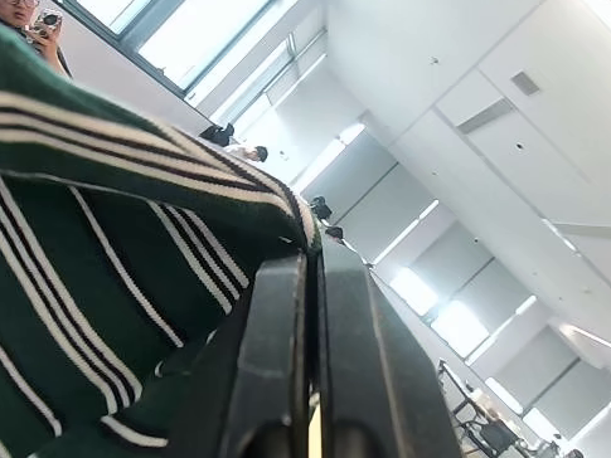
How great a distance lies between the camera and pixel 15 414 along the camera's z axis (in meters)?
0.127

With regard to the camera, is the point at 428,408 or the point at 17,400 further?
the point at 17,400

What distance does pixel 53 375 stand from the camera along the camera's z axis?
0.124 m

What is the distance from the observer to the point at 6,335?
12.4 cm

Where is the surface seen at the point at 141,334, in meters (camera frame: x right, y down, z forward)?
(-0.050, 0.032, 0.116)

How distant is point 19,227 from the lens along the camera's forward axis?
115 millimetres

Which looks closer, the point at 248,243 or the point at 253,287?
the point at 253,287

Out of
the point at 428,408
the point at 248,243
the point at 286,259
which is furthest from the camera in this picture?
the point at 248,243

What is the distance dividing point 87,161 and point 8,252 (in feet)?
0.192

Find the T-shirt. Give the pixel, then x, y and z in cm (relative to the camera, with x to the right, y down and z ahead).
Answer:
[22, 252], at (-8.8, 0.7, 11.8)

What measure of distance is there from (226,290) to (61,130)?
0.055m

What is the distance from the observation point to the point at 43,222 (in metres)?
0.114

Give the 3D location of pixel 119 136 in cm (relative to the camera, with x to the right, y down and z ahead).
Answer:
(-4.1, -2.0, 8.4)

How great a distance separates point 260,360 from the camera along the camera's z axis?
6.0 centimetres

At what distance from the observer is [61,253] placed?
116 millimetres

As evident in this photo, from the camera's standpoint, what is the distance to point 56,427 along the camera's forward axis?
127 mm

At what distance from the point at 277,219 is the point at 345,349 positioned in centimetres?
3.8

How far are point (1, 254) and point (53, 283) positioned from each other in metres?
0.019
